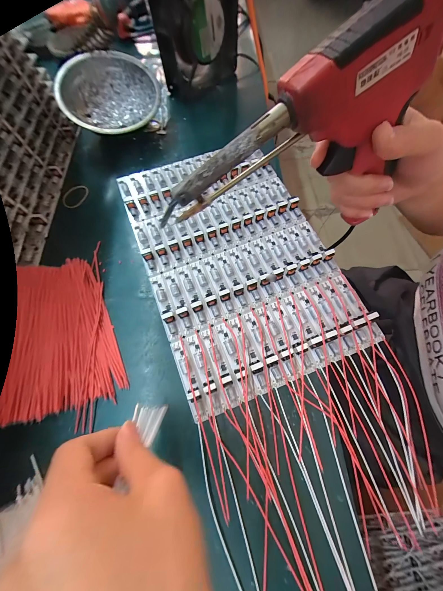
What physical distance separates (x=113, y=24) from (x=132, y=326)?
404 mm

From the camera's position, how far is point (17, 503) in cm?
17.1

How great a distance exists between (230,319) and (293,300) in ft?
0.23

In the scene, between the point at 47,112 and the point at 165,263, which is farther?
the point at 47,112

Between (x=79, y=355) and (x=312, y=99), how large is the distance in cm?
26.4

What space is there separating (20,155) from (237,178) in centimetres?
28.7

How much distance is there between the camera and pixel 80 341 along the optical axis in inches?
8.48

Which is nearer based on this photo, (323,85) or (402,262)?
(323,85)

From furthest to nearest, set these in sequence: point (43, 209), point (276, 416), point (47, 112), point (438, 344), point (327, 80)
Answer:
1. point (47, 112)
2. point (43, 209)
3. point (438, 344)
4. point (276, 416)
5. point (327, 80)

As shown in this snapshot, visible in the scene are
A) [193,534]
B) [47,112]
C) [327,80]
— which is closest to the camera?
[193,534]

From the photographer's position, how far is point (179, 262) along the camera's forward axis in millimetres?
248

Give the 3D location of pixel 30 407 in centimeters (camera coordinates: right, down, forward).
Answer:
(-16.3, 9.5, 18.9)

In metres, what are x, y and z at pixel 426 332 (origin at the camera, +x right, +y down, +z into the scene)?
(0.216, 0.039, 0.234)

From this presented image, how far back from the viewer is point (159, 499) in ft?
0.32

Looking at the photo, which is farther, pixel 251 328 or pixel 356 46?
pixel 251 328

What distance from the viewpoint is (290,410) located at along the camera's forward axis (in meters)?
0.20

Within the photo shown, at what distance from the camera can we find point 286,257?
246mm

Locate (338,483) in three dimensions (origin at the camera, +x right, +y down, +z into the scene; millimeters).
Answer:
(93, 150, 177)

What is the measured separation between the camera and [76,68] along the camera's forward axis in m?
0.31

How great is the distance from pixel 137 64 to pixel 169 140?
0.398ft

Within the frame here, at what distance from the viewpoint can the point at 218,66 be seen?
35.2cm

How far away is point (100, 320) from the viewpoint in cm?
22.9

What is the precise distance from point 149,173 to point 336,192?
0.23m
